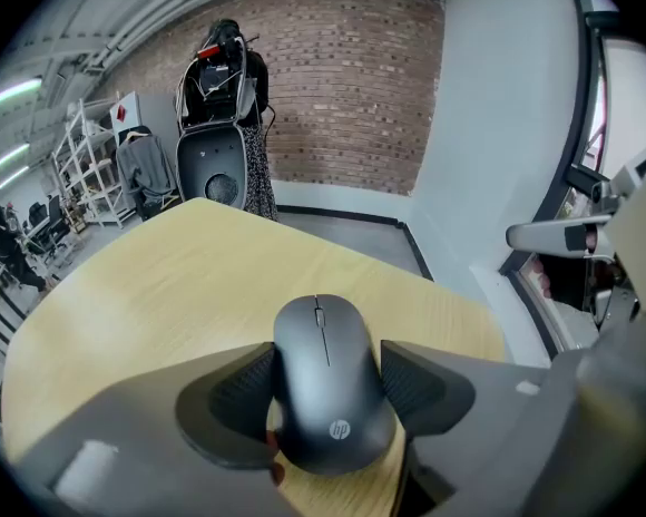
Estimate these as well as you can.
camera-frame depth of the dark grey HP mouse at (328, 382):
70 mm
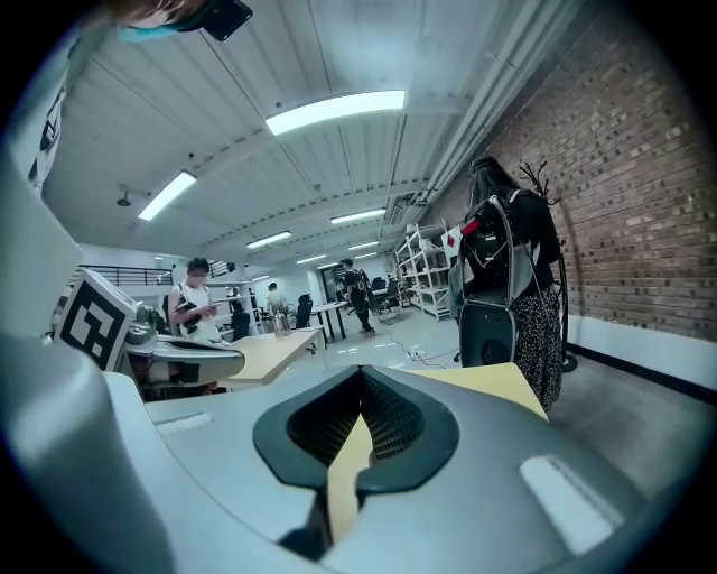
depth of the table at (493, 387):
336 mm
